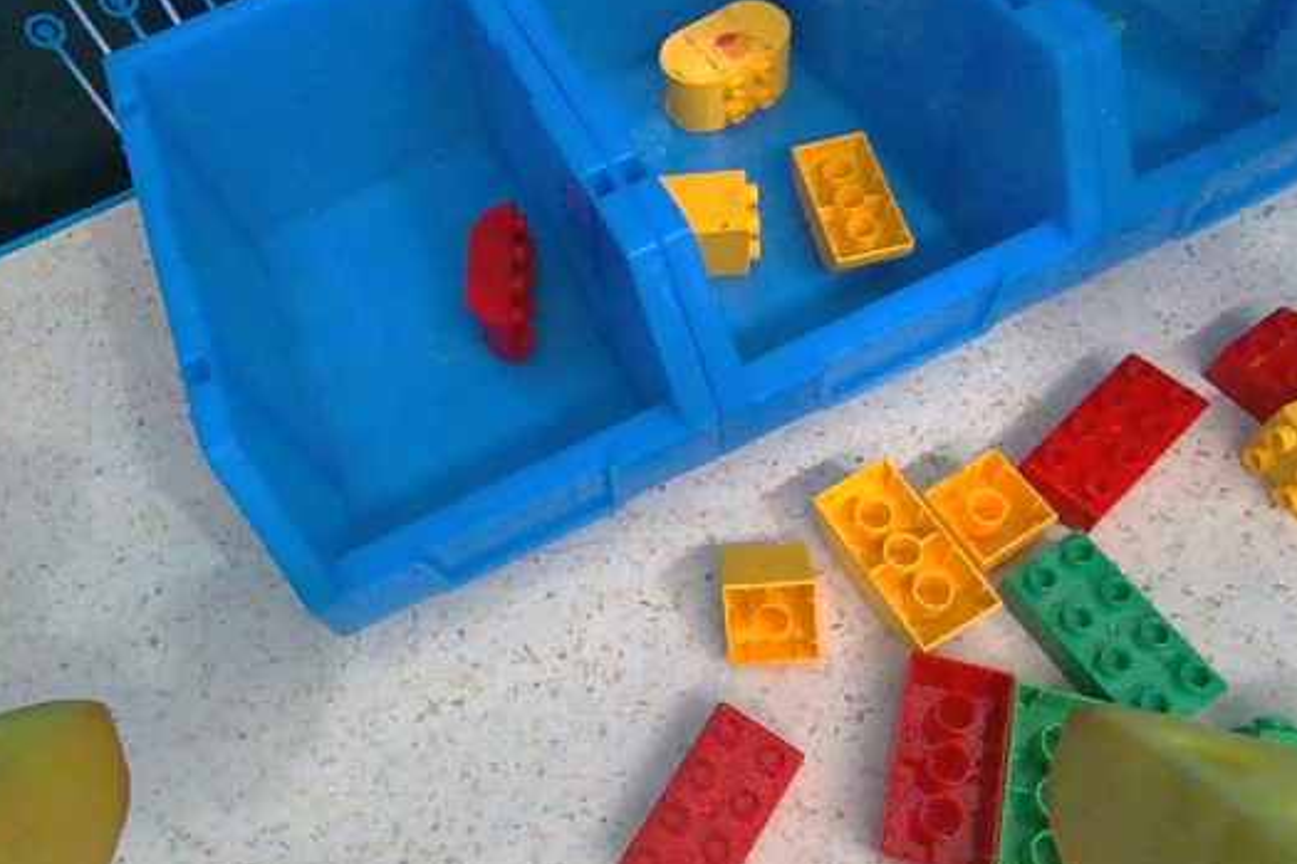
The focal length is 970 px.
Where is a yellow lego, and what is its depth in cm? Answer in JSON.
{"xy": [917, 578], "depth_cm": 33.0}
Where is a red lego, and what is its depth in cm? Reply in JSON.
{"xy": [684, 857], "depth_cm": 29.8}
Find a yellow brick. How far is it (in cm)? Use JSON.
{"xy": [768, 578], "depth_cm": 32.5}
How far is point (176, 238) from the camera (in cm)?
33.6
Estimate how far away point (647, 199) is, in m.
0.305
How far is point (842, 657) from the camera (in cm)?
33.6
